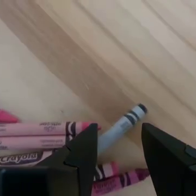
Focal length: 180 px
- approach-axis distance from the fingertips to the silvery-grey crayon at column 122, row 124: 0.4 in.
